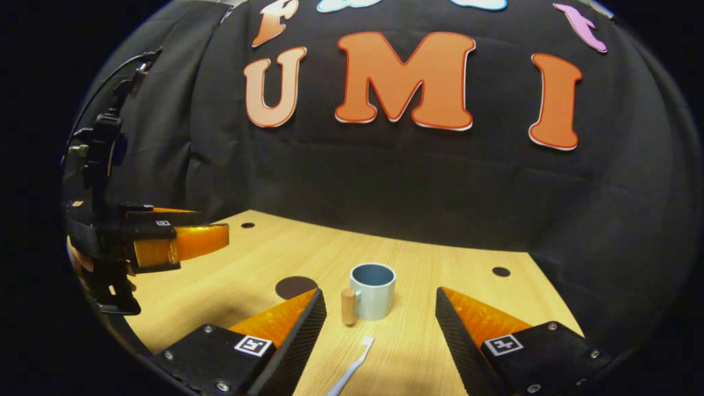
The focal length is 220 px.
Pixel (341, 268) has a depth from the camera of 514 millimetres.
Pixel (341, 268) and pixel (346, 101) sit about 497 millimetres from each other.
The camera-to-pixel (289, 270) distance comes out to 491 millimetres.
